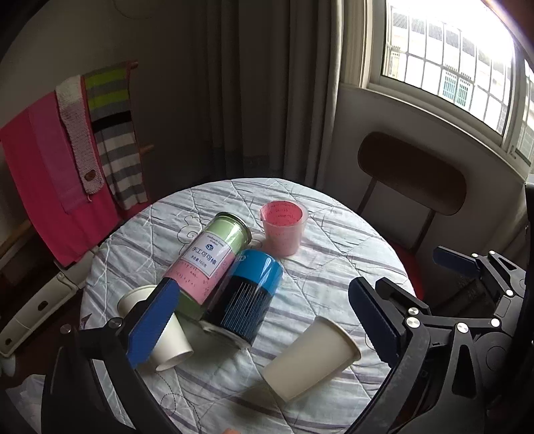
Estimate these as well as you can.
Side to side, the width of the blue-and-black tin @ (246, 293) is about 6 cm.
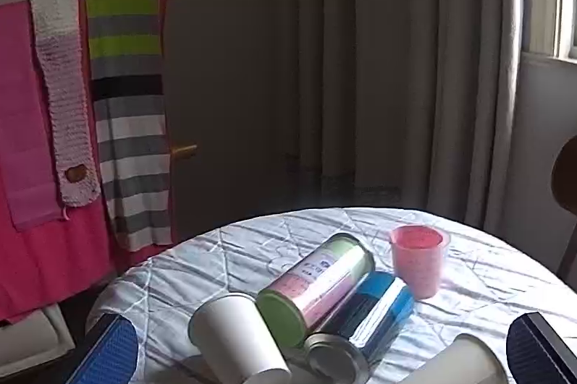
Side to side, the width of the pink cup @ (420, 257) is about 6 cm.
